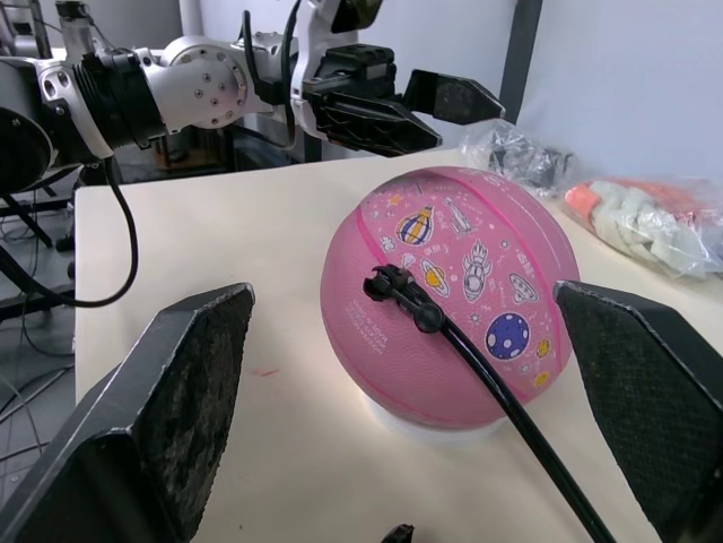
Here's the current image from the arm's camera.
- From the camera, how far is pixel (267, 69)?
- 30.8 cm
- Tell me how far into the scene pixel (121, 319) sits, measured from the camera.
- 41.4 cm
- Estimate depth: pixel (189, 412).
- 6.7 cm
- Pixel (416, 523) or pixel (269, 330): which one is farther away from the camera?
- pixel (269, 330)
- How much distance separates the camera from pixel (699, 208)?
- 57.1 cm
